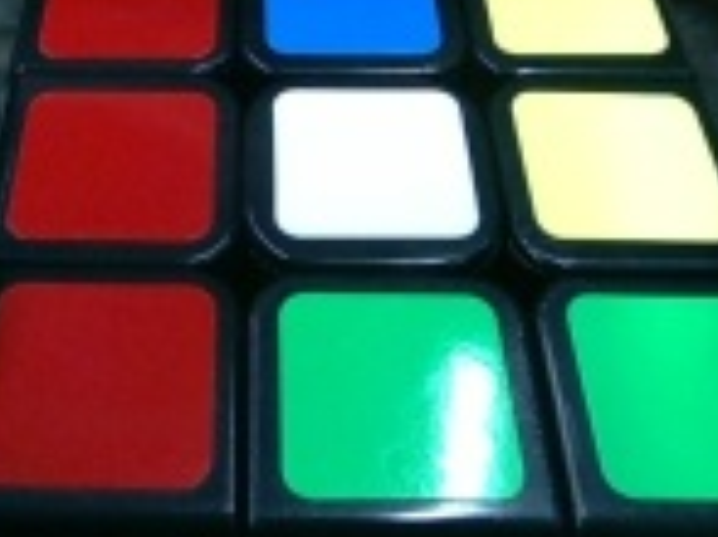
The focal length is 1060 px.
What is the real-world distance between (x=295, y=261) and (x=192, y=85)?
17 millimetres

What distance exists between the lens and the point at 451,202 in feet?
0.228

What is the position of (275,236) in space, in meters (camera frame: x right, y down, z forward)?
(-0.005, -0.002, 0.067)

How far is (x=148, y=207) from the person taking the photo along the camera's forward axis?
0.221 ft

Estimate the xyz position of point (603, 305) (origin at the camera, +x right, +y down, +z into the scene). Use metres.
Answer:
(0.015, 0.002, 0.066)

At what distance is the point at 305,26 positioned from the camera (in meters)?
0.079

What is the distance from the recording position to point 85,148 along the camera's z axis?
0.069 metres

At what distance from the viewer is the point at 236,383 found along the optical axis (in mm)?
62

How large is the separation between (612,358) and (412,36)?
0.029 m

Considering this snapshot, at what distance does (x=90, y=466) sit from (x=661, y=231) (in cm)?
3.8

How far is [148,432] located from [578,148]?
0.035 metres

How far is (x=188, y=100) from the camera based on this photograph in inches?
2.88

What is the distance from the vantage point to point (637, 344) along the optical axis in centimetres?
6.5

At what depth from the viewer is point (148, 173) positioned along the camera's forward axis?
2.71 inches

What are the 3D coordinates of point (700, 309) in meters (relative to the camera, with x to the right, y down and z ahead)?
(0.021, 0.002, 0.067)

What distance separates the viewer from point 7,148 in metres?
0.069

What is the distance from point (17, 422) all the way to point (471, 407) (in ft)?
0.084
